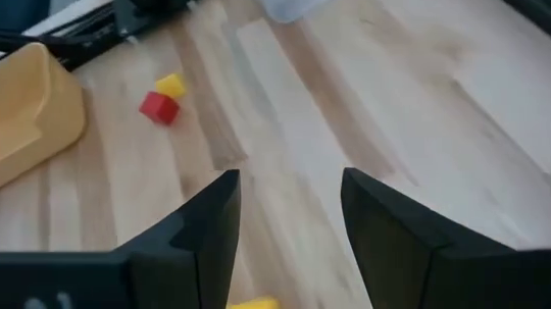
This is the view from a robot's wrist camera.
Is the gripper opening of 86 millimetres wide enough to fit around the red block seen at 159,106? Return JSON.
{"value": true}

Which way does the red block seen at 159,106 need to move, left or right, to be horizontally centred in the photo? Return JSON.
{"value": "right"}

Which way does the yellow cube seen at 170,88 need to move, left or right, to be horizontally centred in the photo? Return JSON.
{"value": "right"}

